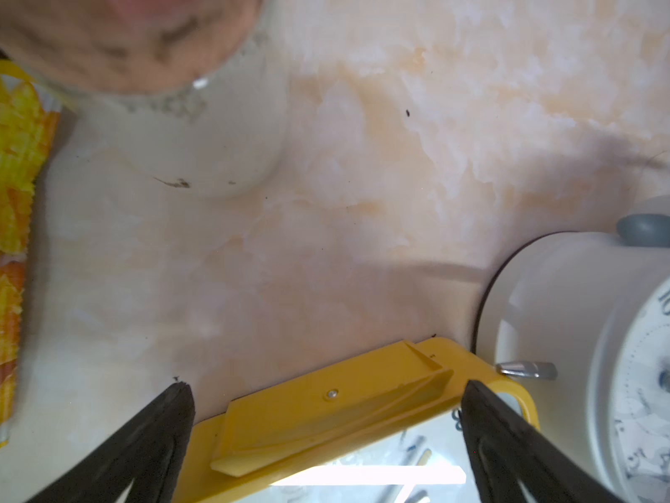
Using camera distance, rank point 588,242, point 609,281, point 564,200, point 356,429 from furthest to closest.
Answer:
1. point 564,200
2. point 588,242
3. point 609,281
4. point 356,429

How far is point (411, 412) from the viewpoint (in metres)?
0.099

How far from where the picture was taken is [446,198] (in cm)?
14.2

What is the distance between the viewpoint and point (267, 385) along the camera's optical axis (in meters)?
0.128

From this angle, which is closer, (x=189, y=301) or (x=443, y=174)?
(x=189, y=301)

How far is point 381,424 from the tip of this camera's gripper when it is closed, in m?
0.021

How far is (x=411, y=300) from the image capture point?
141 millimetres

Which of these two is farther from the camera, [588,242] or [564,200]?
[564,200]

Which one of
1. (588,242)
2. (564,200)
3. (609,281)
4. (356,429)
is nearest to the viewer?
(356,429)

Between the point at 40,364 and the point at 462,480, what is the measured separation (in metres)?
0.194

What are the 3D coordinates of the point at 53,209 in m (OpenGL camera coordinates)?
(-0.111, 0.016, -0.104)

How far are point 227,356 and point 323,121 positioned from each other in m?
0.107

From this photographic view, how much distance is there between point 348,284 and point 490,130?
104mm

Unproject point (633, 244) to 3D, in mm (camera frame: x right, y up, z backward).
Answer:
(135, 3, -133)

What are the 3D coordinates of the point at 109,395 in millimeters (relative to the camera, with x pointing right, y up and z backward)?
(-93, -55, -113)

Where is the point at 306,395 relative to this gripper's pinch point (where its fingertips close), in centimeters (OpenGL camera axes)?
(-0.7, -0.6, -1.6)

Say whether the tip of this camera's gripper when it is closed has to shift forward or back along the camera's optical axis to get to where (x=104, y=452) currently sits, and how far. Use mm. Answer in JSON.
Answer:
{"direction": "back", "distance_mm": 30}

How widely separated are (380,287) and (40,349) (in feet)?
0.468

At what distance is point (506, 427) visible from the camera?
73 mm

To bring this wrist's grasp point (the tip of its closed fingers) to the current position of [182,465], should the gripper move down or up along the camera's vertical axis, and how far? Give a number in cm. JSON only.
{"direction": "down", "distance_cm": 2.3}

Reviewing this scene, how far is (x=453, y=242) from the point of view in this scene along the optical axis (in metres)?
0.144

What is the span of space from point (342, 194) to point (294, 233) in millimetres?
28

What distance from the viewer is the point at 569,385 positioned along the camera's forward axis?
0.377 ft

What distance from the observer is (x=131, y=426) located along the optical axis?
75 mm

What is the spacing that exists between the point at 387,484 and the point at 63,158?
19.2 centimetres

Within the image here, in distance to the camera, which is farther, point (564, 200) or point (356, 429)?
point (564, 200)

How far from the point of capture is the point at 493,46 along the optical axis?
5.68 inches
